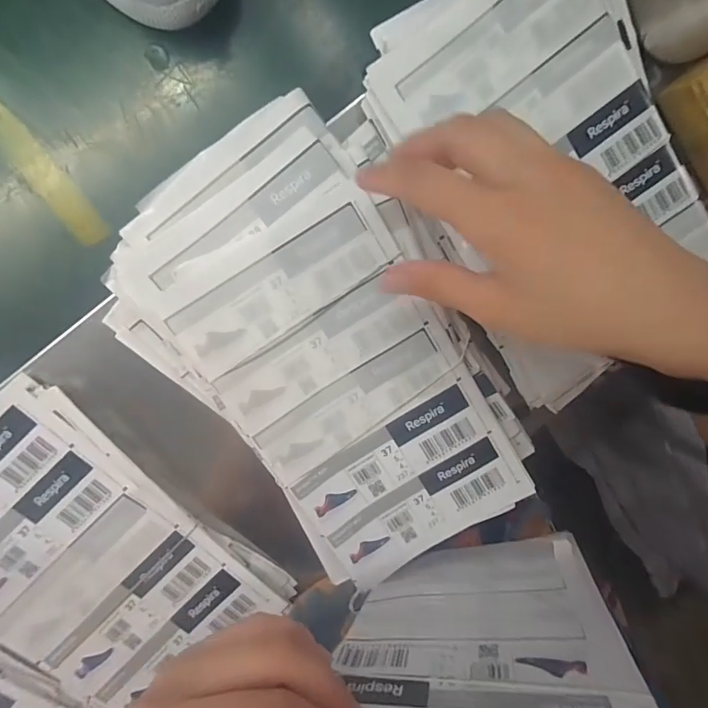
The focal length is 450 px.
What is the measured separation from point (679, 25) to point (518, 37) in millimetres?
96

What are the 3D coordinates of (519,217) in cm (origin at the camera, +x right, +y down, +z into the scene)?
(6.6, -5.4, 17.9)

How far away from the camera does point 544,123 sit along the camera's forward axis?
0.282m

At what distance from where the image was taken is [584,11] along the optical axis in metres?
0.265

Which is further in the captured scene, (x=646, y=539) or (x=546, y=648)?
(x=646, y=539)

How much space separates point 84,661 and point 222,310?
0.268m

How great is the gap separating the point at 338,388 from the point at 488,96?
203 millimetres

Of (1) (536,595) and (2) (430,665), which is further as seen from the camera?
(1) (536,595)

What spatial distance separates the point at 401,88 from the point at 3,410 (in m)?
0.313

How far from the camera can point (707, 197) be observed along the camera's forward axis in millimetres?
325

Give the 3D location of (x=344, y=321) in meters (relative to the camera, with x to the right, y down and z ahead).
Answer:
(-0.006, -0.020, 0.275)

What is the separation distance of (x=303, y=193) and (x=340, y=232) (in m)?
0.031

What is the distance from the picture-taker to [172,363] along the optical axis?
29.1cm

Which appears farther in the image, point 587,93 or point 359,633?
point 587,93

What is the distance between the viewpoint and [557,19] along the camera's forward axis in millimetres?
266

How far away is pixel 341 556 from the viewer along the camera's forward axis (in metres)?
0.304

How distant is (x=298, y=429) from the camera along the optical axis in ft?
0.942

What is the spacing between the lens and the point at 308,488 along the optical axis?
29.2 cm

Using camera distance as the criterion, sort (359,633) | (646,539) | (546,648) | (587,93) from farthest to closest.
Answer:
(646,539) > (587,93) > (359,633) > (546,648)

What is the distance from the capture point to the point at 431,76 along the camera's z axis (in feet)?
0.887

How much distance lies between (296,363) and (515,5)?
24.8 centimetres

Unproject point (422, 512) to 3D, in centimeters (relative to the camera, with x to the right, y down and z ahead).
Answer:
(4.7, 10.9, 31.0)

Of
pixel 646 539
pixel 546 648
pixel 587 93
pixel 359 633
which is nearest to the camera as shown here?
pixel 546 648
